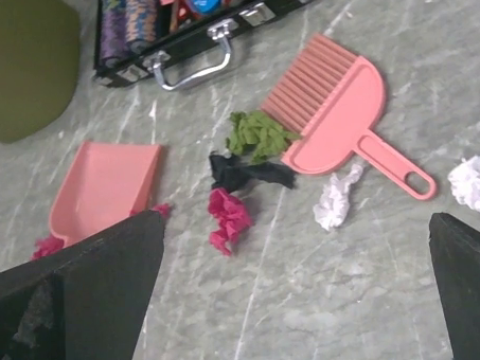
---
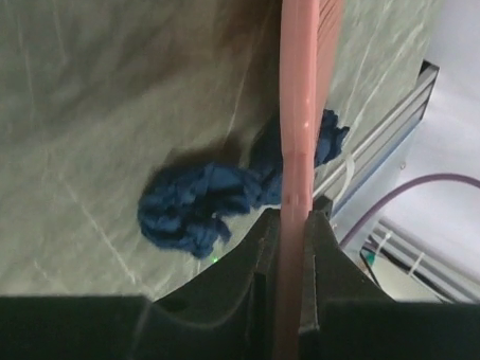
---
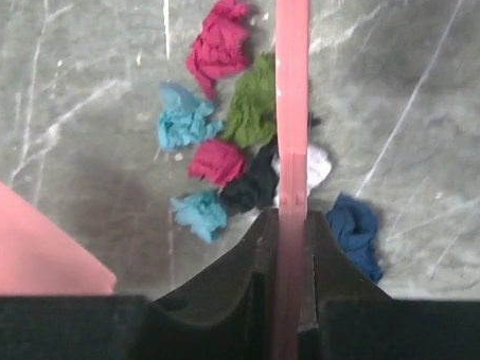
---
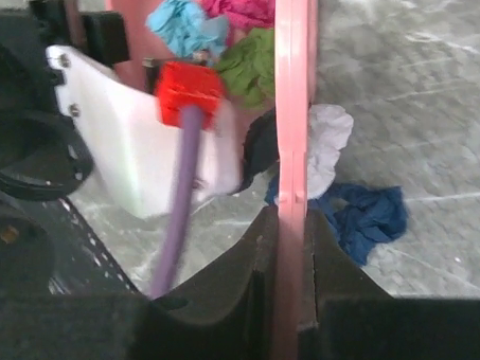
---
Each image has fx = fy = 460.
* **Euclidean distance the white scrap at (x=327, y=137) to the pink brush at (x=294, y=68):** 11.7 cm
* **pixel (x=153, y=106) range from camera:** 16.7 cm
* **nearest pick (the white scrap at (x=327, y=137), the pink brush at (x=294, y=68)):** the pink brush
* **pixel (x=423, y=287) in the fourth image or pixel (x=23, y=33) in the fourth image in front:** pixel (x=23, y=33) in the fourth image
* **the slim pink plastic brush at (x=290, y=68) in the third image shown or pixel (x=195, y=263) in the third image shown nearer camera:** the slim pink plastic brush at (x=290, y=68) in the third image shown
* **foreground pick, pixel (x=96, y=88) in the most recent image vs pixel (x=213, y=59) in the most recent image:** pixel (x=96, y=88) in the most recent image
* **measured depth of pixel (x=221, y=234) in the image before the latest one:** 38.1 cm
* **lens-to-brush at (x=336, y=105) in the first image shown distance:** 40.8 cm
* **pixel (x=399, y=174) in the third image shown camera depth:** 31.2 cm
